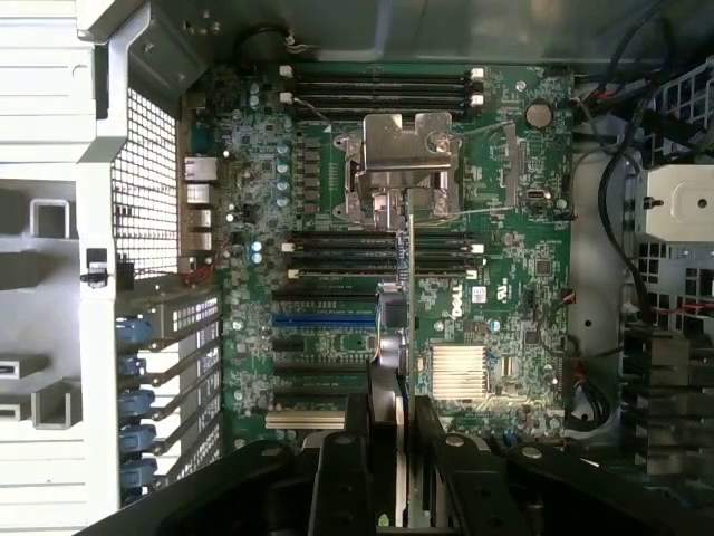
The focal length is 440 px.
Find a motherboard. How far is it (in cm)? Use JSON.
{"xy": [360, 281], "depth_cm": 35.6}
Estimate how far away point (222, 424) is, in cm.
36.4
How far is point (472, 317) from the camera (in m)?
0.36
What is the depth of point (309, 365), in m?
0.36
